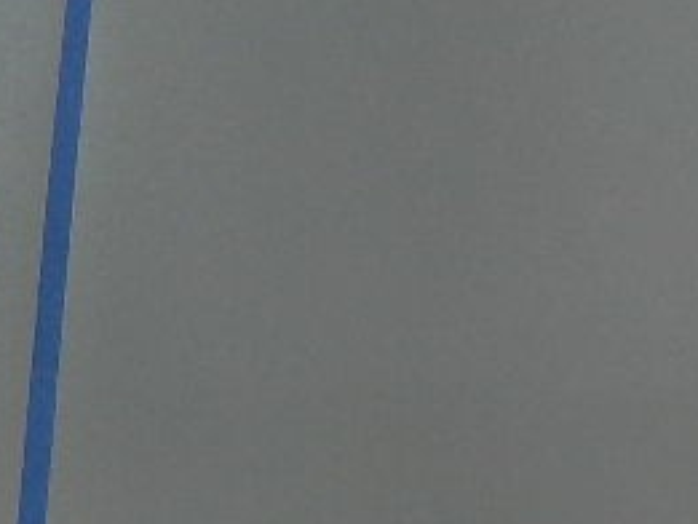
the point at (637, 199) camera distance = 45.1 centimeters
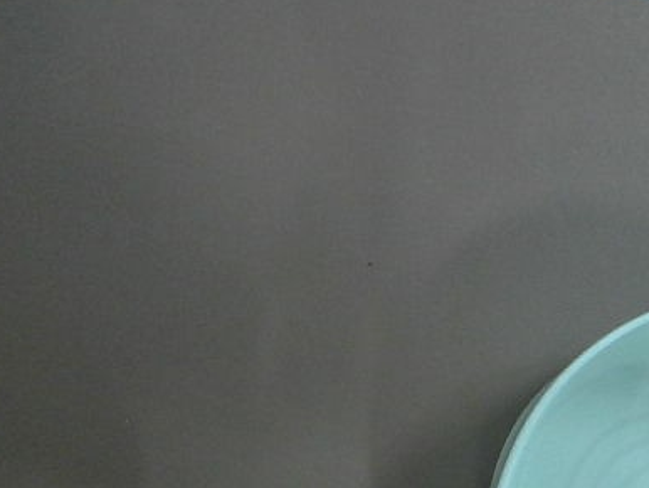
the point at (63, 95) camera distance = 21.2 centimeters
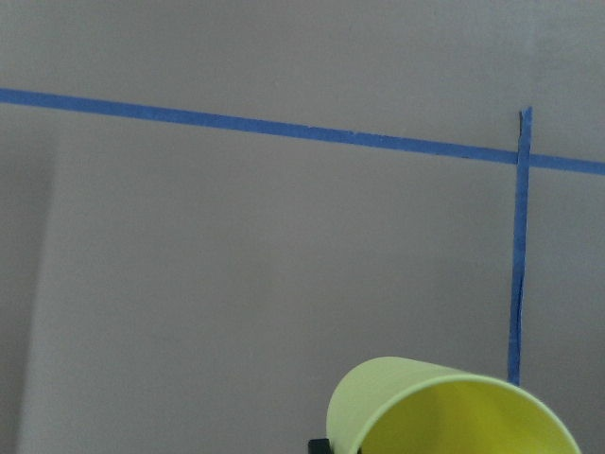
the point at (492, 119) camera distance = 35.4 centimeters
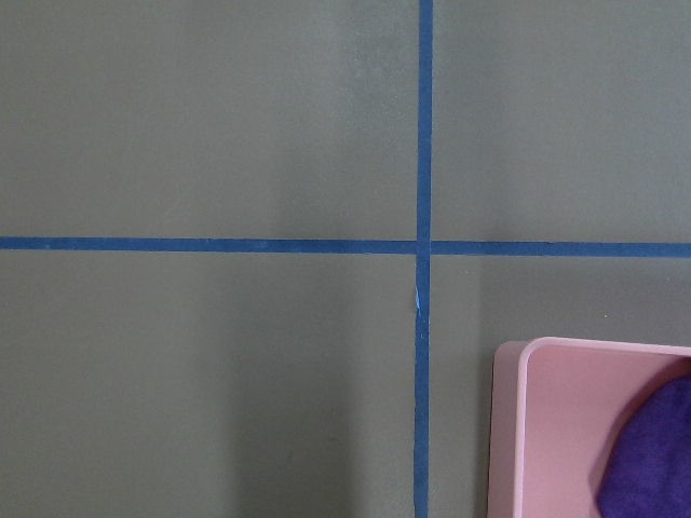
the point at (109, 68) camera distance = 39.6 centimeters
